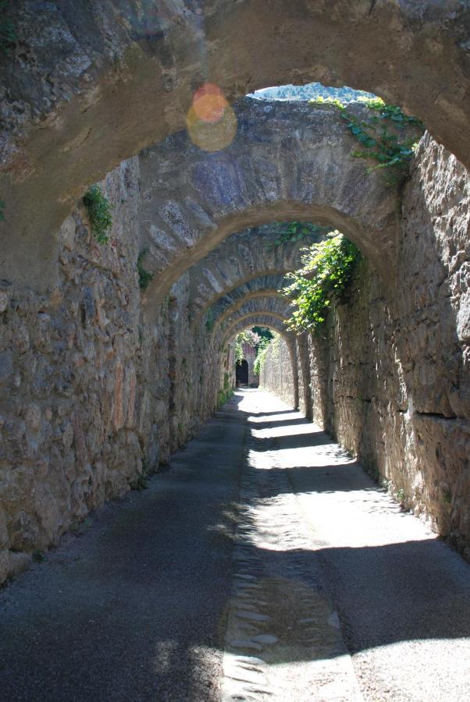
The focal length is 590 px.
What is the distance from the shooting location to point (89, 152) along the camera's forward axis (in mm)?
2768

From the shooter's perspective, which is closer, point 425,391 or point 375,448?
point 425,391

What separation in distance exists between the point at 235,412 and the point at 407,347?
1348 cm

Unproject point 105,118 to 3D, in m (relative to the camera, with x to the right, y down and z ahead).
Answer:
(-0.58, -1.04, 2.65)

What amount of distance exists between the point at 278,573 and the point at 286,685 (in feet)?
3.99

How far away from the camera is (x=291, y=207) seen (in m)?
5.82

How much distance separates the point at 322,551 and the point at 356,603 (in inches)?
32.8

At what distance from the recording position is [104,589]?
2.66 m

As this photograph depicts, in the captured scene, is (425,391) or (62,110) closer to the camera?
(62,110)

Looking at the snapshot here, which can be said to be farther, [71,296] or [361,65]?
[71,296]

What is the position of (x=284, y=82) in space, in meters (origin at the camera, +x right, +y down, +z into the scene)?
(0.25, -1.36, 2.99)

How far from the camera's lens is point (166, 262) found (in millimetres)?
5906

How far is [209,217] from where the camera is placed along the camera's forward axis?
591 cm

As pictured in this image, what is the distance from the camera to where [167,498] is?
4.90 m

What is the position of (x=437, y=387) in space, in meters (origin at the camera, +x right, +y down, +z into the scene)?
(1.30, 0.23, 3.80)

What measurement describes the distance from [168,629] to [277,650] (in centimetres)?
42

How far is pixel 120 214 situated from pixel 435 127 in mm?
2771

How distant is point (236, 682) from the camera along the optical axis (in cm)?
194

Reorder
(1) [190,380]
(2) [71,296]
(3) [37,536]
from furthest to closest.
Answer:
(1) [190,380] → (2) [71,296] → (3) [37,536]

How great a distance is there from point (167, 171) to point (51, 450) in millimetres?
3693

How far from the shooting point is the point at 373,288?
5.95 metres

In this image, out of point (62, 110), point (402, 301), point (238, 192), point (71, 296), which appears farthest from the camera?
point (238, 192)

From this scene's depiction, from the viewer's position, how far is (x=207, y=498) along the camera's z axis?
16.4 ft
